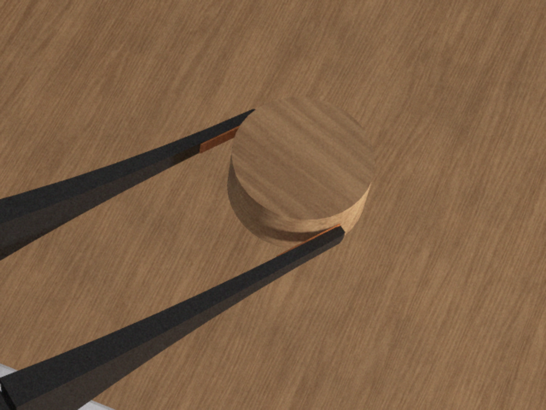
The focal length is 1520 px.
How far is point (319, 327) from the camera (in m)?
1.574
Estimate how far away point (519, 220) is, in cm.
161.7
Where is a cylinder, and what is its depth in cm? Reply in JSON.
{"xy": [299, 170], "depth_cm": 49.7}
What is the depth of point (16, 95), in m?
1.751
